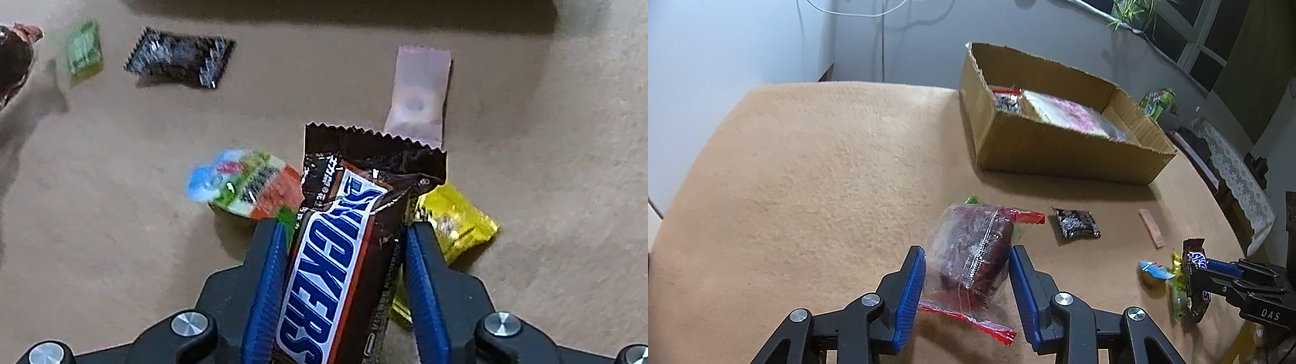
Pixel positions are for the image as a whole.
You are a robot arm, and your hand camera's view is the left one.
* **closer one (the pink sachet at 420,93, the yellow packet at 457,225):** the yellow packet
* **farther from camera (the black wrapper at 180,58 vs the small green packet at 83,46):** the small green packet
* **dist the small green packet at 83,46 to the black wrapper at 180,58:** 8 centimetres
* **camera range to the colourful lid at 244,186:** 15 centimetres
